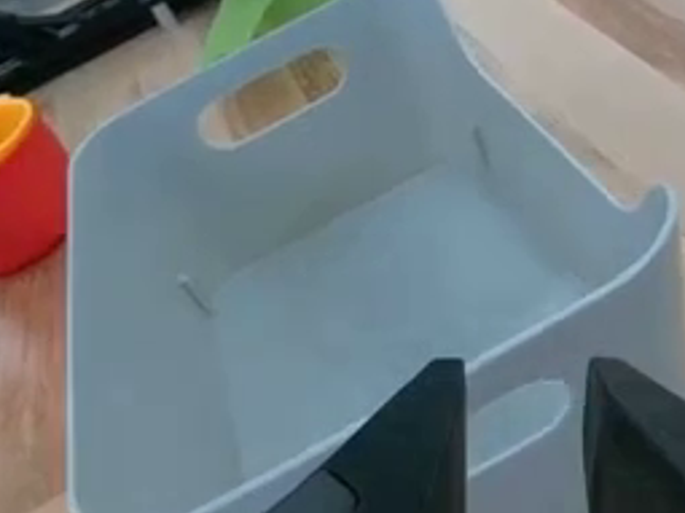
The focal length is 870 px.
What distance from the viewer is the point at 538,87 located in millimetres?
376

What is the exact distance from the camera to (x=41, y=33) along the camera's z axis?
2.125 ft

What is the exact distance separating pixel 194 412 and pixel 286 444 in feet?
0.10

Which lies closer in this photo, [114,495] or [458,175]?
[114,495]

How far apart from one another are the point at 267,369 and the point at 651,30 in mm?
223

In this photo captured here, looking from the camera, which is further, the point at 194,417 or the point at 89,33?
the point at 89,33

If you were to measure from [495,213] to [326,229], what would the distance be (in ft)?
0.25

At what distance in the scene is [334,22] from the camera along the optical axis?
0.32m

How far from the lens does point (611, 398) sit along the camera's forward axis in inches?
3.48

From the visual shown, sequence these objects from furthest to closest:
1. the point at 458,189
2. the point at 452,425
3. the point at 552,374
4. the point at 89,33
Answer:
1. the point at 89,33
2. the point at 458,189
3. the point at 552,374
4. the point at 452,425

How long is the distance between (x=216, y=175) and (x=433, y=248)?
0.09 m

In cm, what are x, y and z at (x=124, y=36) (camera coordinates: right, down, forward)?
(-15.4, -15.9, 64.9)

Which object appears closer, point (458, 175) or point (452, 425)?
point (452, 425)

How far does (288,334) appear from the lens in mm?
321

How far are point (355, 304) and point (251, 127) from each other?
6.94 inches

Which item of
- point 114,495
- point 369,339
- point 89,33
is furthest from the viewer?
point 89,33

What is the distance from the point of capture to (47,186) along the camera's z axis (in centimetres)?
44.5

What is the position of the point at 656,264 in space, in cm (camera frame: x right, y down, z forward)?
(6.1, 0.2, 16.0)

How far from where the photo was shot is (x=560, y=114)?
1.166 feet

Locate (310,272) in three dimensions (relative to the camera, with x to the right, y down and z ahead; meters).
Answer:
(-0.011, 0.006, 0.343)

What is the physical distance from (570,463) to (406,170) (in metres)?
0.18

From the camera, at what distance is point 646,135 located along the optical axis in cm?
32.0

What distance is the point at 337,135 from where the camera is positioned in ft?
1.12
